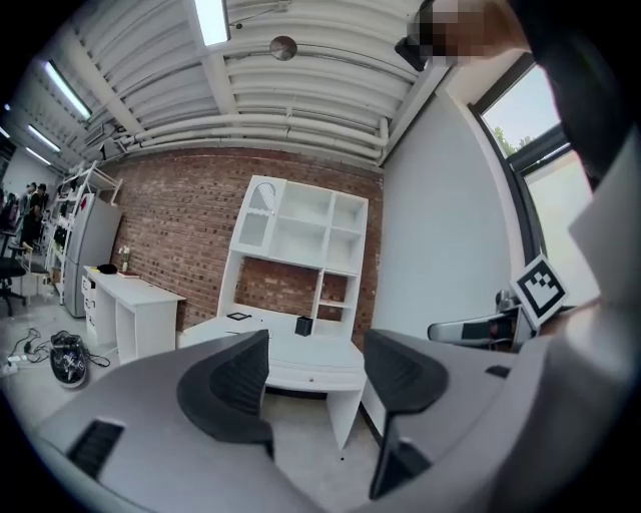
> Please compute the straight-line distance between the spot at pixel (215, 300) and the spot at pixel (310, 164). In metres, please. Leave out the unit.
1.74
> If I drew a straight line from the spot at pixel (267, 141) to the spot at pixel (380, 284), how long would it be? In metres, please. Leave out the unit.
1.93
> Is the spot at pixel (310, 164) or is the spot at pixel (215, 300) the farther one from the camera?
spot at pixel (310, 164)
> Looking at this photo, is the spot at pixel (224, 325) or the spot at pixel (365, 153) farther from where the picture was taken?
spot at pixel (365, 153)
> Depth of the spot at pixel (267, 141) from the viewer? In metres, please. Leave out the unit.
1.39
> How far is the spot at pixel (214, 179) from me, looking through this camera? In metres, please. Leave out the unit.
1.40
